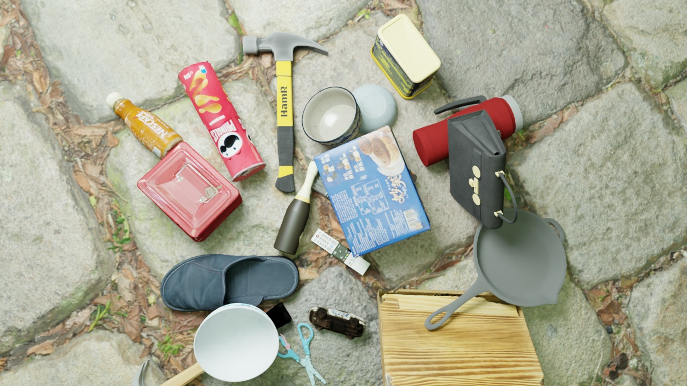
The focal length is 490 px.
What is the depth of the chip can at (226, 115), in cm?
95.6
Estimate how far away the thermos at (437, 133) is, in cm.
97.1
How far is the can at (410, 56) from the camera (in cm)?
96.2
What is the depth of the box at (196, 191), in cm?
93.8
